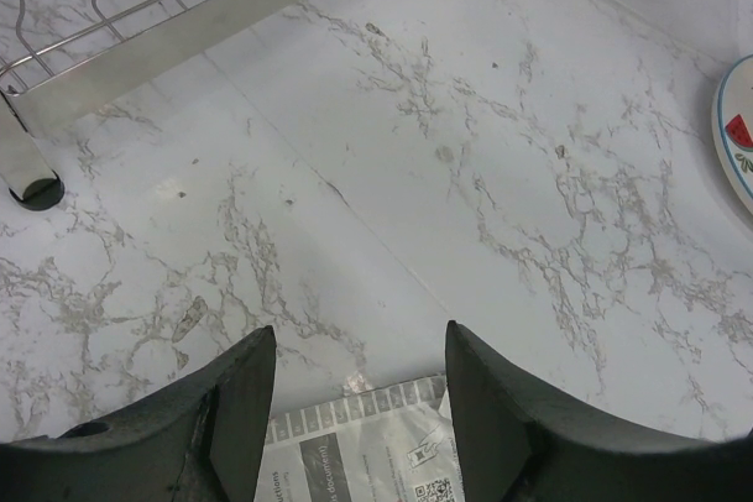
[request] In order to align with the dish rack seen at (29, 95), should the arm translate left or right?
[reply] left
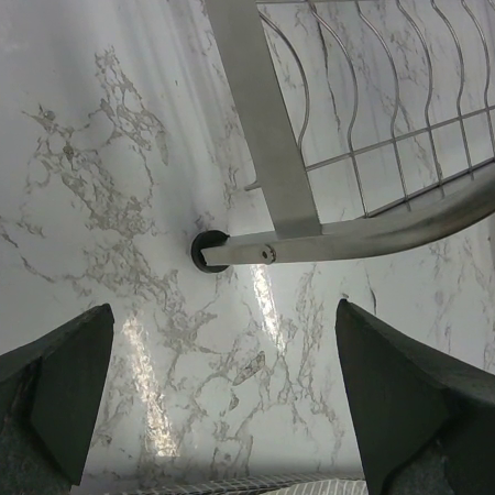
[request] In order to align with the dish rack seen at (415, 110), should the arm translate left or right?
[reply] right
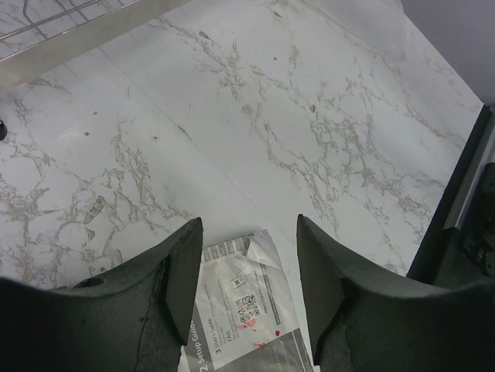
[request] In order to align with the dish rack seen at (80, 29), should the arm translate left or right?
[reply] left
